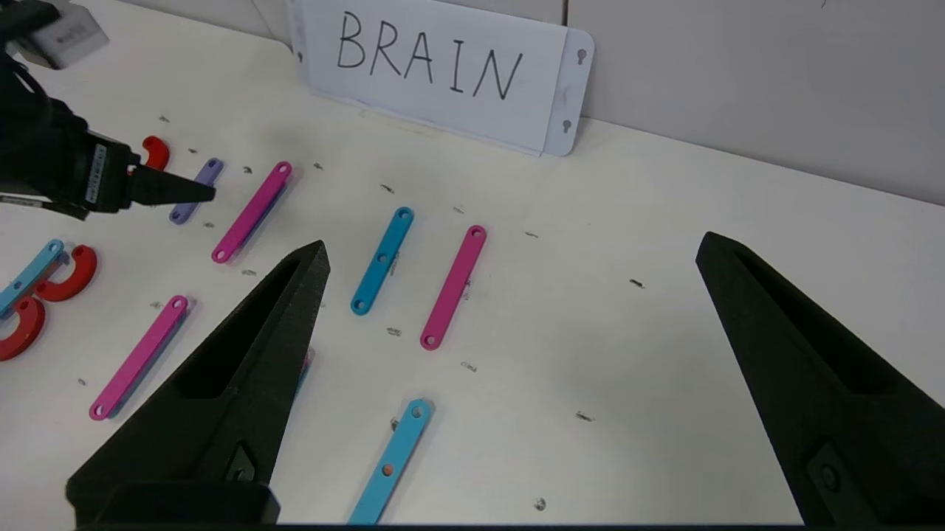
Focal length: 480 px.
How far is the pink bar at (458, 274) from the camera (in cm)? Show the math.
Real size: about 12.9 cm
Endpoints: (426, 349), (479, 226)
Size in the image = sqrt((479 - 426)^2 + (349 - 226)^2) = 134 px
Depth = focal length * real size / size in the image = 480 * 12.9 / 134 = 46.2 cm
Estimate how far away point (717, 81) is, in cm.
41.3
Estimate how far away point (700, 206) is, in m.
0.452
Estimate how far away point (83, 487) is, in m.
0.069
